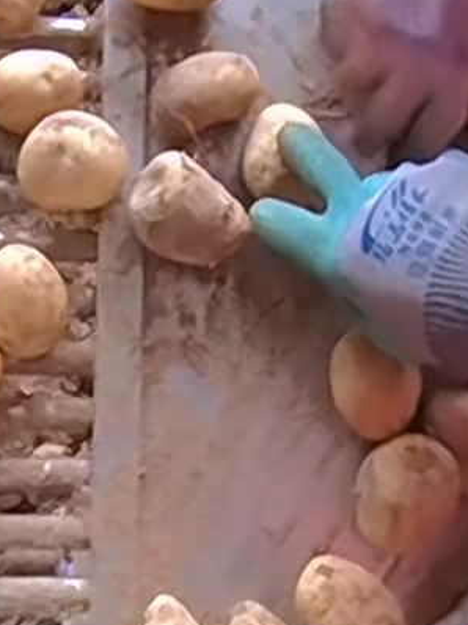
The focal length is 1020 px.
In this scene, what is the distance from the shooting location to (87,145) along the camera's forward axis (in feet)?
1.70

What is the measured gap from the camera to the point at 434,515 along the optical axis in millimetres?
509

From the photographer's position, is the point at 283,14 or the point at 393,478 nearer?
the point at 393,478

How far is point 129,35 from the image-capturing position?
56.6cm

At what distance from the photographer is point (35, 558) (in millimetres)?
523

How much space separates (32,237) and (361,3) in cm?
21.4

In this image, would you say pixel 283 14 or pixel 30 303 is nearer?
pixel 30 303

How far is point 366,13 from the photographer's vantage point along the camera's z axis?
0.47 metres

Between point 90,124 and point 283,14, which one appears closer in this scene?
point 90,124

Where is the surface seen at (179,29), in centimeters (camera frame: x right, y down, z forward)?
(-3.1, -16.1, 57.2)

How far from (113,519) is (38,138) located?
0.20 meters

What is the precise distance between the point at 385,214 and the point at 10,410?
0.744 ft

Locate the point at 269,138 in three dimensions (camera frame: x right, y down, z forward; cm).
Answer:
(1.9, -9.2, 53.7)

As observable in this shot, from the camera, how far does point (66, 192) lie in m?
0.52

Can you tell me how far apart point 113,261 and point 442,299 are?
0.636 ft

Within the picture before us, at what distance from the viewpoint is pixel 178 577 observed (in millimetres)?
530

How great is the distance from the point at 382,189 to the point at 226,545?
0.21 meters

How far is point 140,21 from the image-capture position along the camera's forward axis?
22.29 inches

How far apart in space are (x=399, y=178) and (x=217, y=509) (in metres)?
0.20

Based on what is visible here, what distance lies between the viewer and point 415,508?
1.656ft

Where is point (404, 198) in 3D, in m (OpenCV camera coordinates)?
(0.075, -0.050, 0.450)
